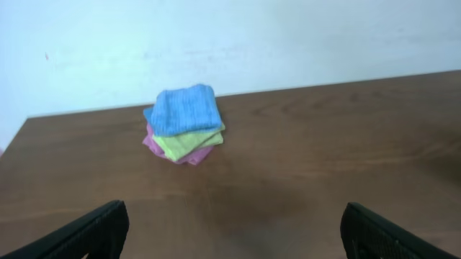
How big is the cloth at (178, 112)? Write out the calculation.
Physical span ≈ 16.6 cm
Opposite edges: (146, 118), (216, 106)
Span in pixels = √((216 - 146)² + (118 - 106)²) = 71 px
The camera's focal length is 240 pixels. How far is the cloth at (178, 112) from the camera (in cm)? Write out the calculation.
Distance from the camera = focal length × physical span / span in pixels = 240 × 16.6 / 71 = 56.1 cm
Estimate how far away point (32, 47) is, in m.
0.634
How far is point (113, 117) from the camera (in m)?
0.731
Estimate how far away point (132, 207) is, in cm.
52.2
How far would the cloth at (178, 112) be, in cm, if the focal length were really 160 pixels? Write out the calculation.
Distance from the camera = focal length × physical span / span in pixels = 160 × 16.6 / 71 = 37.4 cm
